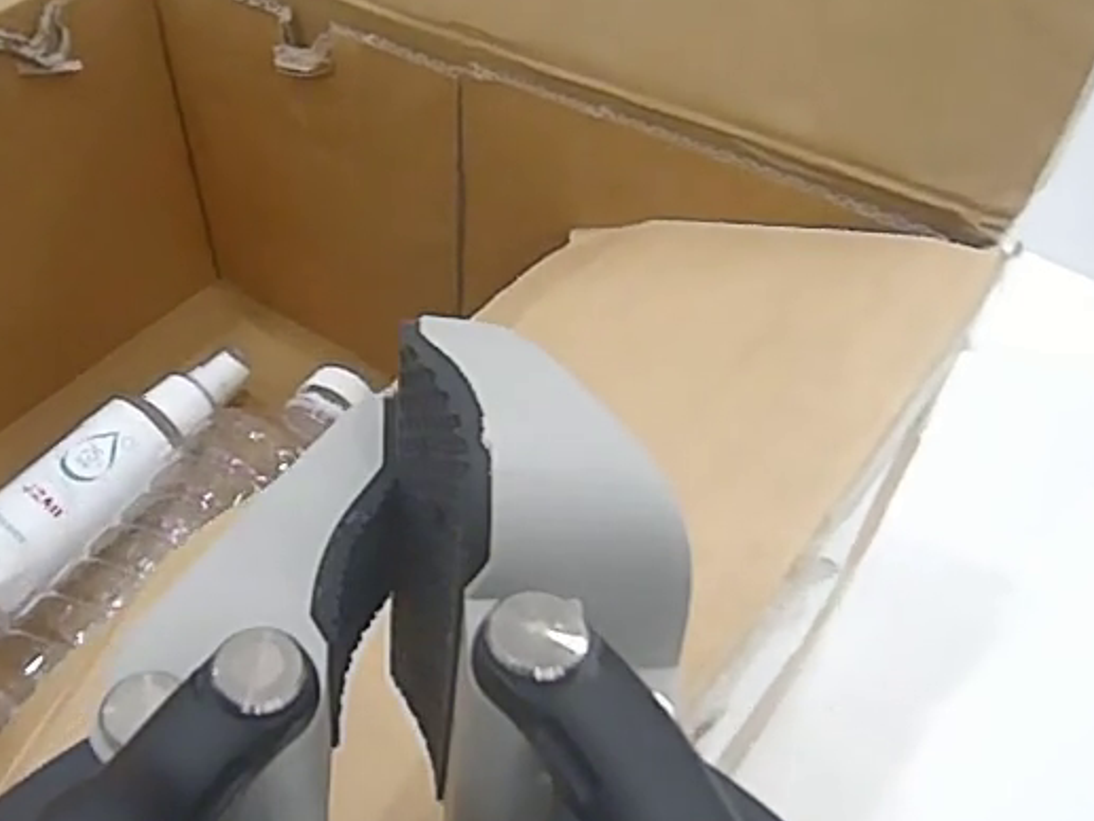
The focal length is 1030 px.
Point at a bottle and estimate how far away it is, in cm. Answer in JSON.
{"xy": [85, 485], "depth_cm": 35.3}
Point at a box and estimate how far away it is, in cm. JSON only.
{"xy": [688, 26], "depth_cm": 26.5}
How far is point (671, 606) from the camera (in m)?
0.097
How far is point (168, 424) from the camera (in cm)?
37.5
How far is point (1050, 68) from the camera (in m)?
0.219
